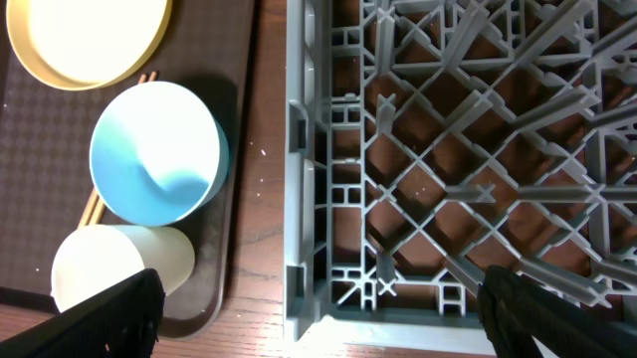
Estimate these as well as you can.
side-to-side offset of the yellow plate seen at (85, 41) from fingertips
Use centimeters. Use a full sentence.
Relative to the jaws, the side-to-side position of the yellow plate is 24.2 cm left.
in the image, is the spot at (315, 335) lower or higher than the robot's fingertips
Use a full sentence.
In the image, the spot at (315, 335) appears lower than the robot's fingertips.
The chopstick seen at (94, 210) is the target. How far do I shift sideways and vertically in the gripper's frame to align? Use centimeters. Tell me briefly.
You'd move 22.4 cm left and 9.2 cm down.
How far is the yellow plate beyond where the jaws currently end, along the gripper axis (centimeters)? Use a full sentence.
Counting only the direction the gripper points, the yellow plate is ahead of the jaw tips by 28.8 cm.
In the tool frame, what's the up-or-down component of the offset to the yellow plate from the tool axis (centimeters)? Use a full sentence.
According to the wrist camera, the yellow plate sits relative to the claw's center line at 6.2 cm up.
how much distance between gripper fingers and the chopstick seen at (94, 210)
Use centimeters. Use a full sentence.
The chopstick seen at (94, 210) lies roughly 31.8 cm from the fingertips.
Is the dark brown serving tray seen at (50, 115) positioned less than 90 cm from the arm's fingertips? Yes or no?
yes
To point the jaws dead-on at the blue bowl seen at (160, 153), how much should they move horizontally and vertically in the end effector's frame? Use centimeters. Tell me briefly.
Move the gripper 15.0 cm left and 3.6 cm down.
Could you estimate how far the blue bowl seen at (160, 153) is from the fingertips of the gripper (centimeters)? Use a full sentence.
From the end effector fingertips to the blue bowl it is 26.7 cm.
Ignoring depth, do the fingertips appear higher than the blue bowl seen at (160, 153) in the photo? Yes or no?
No.
